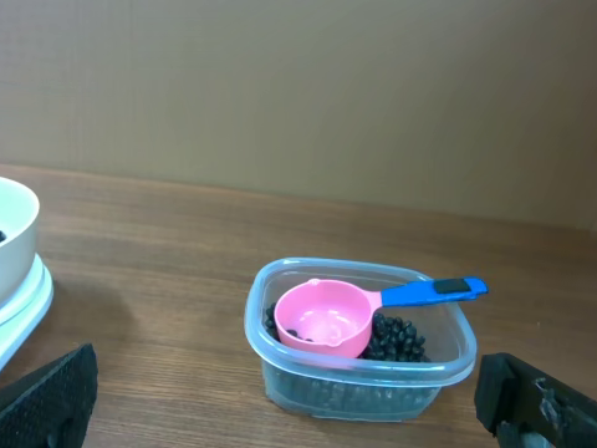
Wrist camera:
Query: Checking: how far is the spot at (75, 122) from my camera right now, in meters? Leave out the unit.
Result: 0.581
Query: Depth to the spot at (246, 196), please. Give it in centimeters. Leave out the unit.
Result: 60.9
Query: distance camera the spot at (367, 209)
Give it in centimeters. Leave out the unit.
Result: 62.4
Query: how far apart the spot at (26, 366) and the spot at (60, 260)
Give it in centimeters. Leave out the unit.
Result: 14.2
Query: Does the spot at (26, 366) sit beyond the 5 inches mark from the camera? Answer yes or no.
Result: Yes
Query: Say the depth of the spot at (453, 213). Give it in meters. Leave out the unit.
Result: 0.653
